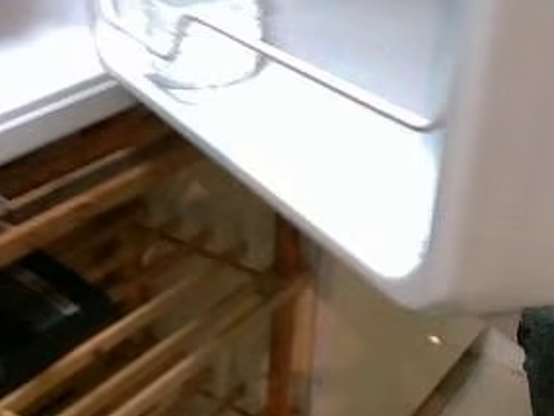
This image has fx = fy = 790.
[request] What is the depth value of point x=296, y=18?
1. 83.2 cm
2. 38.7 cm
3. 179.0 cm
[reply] 2. 38.7 cm
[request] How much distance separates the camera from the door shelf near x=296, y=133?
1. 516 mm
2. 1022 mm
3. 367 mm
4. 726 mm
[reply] 3. 367 mm
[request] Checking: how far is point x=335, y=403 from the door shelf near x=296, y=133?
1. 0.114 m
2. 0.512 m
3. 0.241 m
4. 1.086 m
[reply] 2. 0.512 m
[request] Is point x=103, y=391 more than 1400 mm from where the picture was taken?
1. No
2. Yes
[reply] 1. No
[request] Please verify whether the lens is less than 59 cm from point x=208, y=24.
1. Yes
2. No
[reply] 1. Yes
